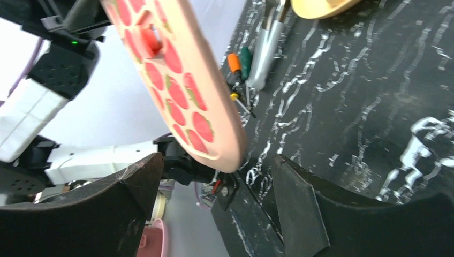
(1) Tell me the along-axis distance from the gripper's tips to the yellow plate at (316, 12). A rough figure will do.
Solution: Still 27 centimeters.
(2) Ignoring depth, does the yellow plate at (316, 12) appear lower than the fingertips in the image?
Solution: No.
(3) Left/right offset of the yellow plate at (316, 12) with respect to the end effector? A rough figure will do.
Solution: Should be 14 centimeters to the right.
